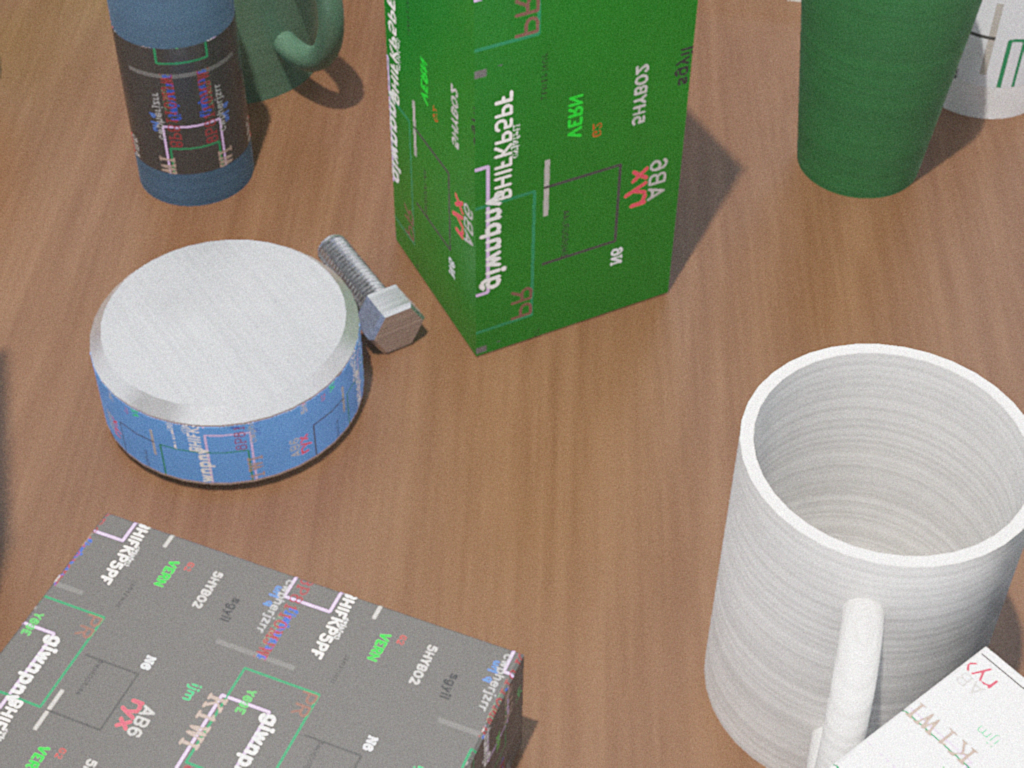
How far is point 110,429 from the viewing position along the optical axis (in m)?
0.539

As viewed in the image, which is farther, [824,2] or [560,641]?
[824,2]

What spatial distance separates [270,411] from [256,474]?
0.085ft

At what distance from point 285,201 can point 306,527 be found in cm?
15.9

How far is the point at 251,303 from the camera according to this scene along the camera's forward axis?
0.538 meters

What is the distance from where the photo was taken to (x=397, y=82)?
55.6cm

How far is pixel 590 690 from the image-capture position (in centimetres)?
47.7

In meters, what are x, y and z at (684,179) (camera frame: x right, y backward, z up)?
(0.066, -0.641, 0.078)

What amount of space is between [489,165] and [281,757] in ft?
0.643

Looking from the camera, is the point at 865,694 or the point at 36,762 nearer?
the point at 865,694

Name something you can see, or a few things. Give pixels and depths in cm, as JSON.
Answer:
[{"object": "can", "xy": [228, 361], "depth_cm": 51.9}]

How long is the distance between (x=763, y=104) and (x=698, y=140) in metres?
0.037

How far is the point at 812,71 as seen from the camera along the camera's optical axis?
0.607 meters

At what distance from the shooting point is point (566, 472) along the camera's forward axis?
1.757 ft

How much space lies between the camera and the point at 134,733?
1.363ft

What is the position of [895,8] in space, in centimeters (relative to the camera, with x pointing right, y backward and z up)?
(12.9, -56.5, 12.6)

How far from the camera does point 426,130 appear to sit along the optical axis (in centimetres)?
54.4

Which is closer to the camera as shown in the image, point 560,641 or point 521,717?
point 521,717
